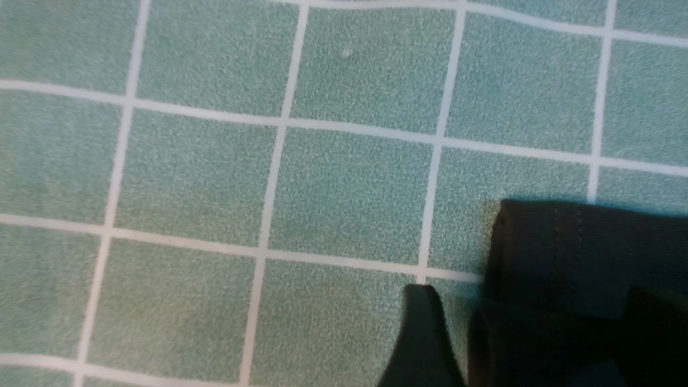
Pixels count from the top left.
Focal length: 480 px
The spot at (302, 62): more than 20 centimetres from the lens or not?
No
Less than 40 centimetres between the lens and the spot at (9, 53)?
Yes
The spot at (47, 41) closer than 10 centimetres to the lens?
No
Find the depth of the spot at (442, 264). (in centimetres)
13.9
